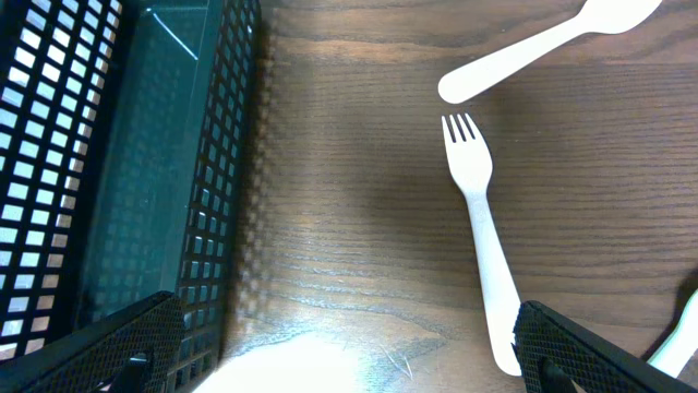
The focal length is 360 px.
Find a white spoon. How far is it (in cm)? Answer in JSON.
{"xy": [609, 16], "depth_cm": 23.4}
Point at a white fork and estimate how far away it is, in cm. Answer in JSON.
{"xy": [466, 147], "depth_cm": 22.1}
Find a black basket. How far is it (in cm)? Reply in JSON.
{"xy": [127, 72], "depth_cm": 26.3}
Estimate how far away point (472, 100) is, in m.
0.235
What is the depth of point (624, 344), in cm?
19.4
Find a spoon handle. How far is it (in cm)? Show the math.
Position in the image: (481, 74)
Edge pixels: (441, 94), (581, 24)
Size in pixels = sqrt((581 - 441)^2 + (94 - 24)^2) = 157 px
Physical size ≈ 10.8 cm
Depth = focal length * physical size / size in pixels = 360 * 10.8 / 157 = 24.8 cm
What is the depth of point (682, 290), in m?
0.197
